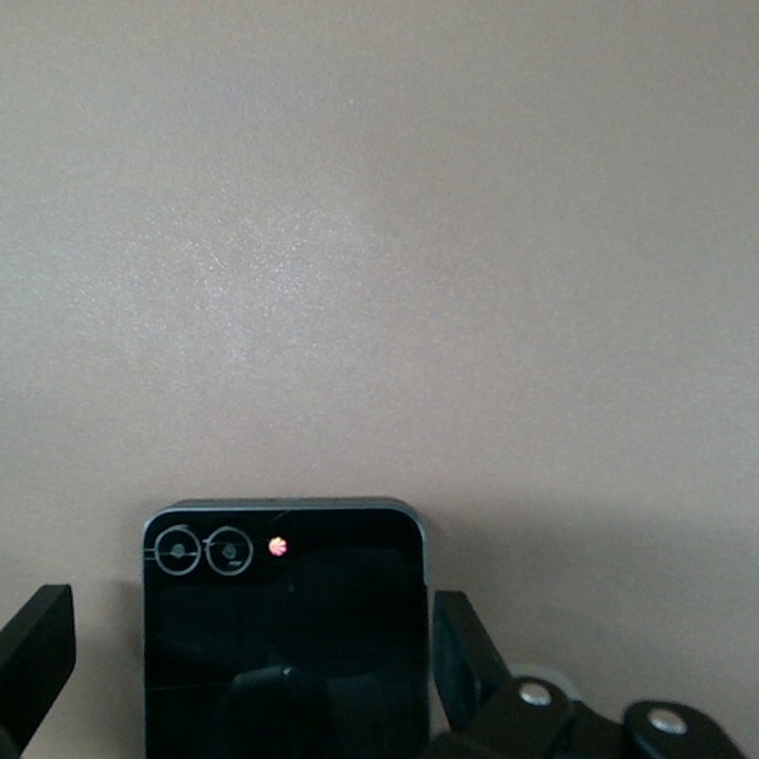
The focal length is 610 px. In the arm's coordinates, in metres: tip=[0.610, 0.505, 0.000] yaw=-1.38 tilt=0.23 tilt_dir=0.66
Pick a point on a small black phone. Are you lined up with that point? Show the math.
Small black phone: pixel (286, 604)
Spot straight below the gripper: (259, 604)
Gap right in the image ~ 0.009 m
Gap up in the image ~ 0.002 m
Image right, in the arm's axes = (cos(yaw), sin(yaw)) = (cos(-1.38), sin(-1.38)) = (0.190, -0.982)
Image up, in the arm's axes = (-sin(yaw), cos(yaw)) = (0.982, 0.190)
Move = gap right * image right + gap up * image up = 0.009 * (0.190, -0.982) + 0.002 * (0.982, 0.190) = (0.004, -0.008) m
New position = tip + move = (0.610, 0.505) + (0.004, -0.008) = (0.614, 0.497) m
Distance to move = sqrt(0.004**2 + (-0.008)**2) = 0.009 m
Lined up (within 0.02 m)? 0.009 < 0.02, so yes
